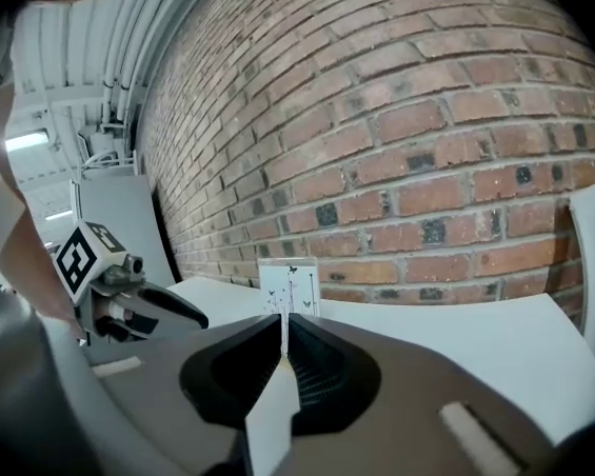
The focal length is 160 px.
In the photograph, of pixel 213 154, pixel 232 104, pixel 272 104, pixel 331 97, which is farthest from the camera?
pixel 213 154

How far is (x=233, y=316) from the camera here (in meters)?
0.335

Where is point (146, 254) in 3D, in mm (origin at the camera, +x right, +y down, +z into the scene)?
(-998, 108, 805)

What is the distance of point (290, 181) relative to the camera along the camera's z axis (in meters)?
0.327

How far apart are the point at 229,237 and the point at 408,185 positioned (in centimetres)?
50.2

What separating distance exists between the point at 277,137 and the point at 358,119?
17.2 cm

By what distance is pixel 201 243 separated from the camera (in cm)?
64.8

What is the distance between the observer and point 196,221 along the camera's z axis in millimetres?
625

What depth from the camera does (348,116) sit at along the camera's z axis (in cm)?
23.1

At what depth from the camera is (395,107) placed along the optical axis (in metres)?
0.189

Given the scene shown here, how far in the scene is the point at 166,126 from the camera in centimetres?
64.0

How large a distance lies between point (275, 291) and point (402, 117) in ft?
1.042

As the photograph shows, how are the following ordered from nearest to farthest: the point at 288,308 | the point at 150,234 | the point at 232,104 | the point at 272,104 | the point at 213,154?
the point at 288,308, the point at 272,104, the point at 232,104, the point at 213,154, the point at 150,234

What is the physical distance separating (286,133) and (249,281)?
44.3 centimetres

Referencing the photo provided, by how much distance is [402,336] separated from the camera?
0.591ft

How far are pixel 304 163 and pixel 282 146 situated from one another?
0.225 feet

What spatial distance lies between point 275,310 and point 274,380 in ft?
0.309

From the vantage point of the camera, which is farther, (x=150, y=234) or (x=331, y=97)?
(x=150, y=234)

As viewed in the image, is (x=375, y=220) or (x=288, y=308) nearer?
(x=288, y=308)

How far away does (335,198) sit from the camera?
0.286m

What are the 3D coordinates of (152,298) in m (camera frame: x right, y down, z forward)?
(-0.188, 0.079, 0.153)

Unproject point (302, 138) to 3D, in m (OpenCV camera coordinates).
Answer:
(0.012, -0.196, 0.285)

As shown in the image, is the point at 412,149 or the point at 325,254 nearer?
the point at 412,149
